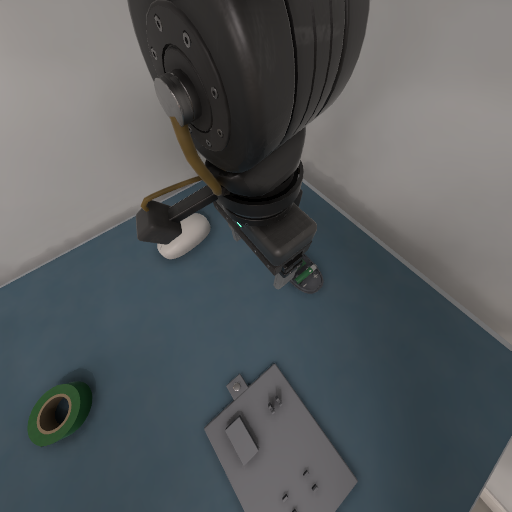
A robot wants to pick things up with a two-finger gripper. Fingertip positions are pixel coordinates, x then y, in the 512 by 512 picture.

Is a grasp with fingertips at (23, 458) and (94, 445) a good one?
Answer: No

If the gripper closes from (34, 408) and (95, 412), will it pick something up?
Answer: Yes

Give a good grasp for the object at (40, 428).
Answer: [[60, 450], [68, 374]]

